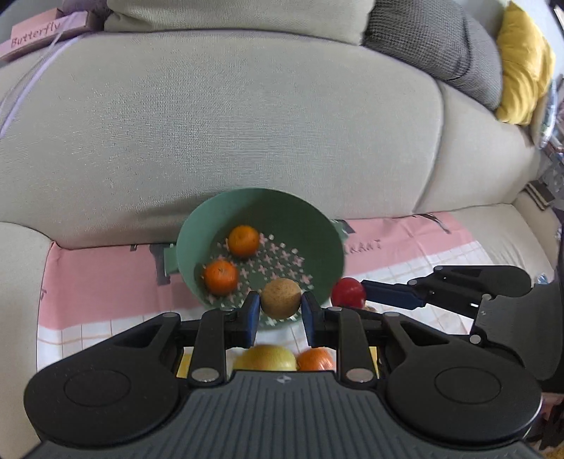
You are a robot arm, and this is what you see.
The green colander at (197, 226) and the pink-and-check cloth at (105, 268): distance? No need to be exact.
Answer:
~16 cm
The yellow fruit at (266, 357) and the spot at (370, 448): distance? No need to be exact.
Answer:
~22 cm
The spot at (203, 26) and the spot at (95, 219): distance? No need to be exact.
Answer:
~31 cm
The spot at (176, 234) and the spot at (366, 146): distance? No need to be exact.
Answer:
~34 cm
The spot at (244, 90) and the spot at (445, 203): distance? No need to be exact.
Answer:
~55 cm
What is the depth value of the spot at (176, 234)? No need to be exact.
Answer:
~38 cm
